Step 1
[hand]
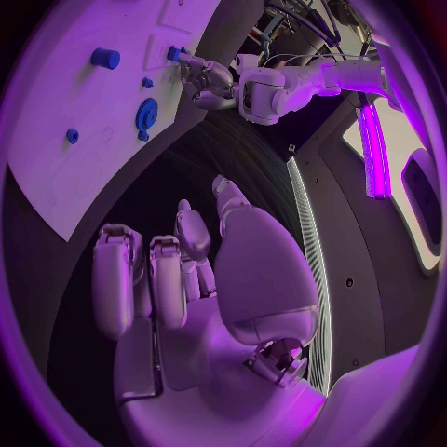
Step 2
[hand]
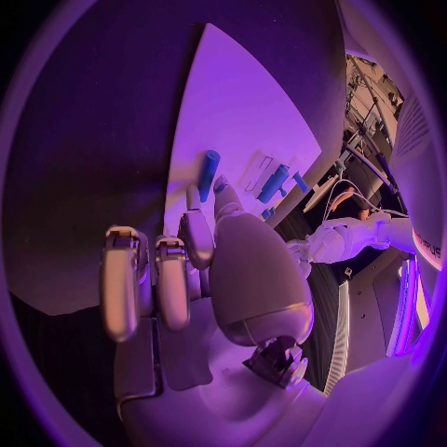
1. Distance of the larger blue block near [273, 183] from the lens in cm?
18.6 cm
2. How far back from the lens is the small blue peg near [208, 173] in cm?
11.8 cm
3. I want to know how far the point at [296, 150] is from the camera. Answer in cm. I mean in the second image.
20.0 cm
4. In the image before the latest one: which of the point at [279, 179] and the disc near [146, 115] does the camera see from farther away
The point at [279, 179]
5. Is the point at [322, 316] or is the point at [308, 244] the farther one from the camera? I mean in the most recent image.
The point at [322, 316]
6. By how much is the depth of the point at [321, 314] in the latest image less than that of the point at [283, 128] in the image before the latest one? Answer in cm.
130.6 cm
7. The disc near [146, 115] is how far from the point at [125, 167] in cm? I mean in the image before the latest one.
11.7 cm
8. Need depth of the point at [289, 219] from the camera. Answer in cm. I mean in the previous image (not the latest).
164.7 cm
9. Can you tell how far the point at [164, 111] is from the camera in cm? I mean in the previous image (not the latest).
27.1 cm
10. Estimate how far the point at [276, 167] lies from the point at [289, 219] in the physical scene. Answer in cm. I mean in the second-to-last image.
101.9 cm
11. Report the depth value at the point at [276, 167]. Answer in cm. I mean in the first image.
222.8 cm
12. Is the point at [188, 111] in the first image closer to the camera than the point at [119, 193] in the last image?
No
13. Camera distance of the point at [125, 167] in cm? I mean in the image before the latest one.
24.6 cm
